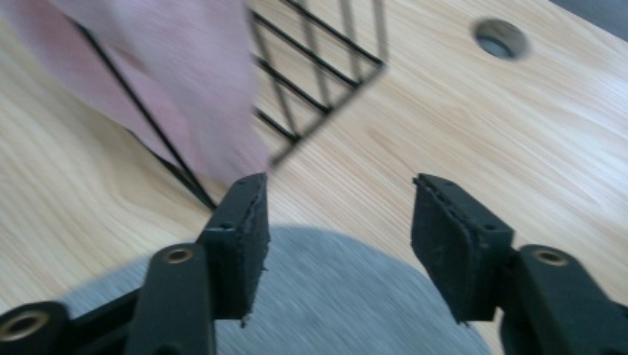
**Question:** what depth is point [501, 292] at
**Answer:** around 70 mm

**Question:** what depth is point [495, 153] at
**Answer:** around 214 mm

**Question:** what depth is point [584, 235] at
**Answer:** around 194 mm

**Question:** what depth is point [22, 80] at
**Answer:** around 201 mm

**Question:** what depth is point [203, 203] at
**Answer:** around 177 mm

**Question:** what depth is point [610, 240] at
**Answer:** around 194 mm

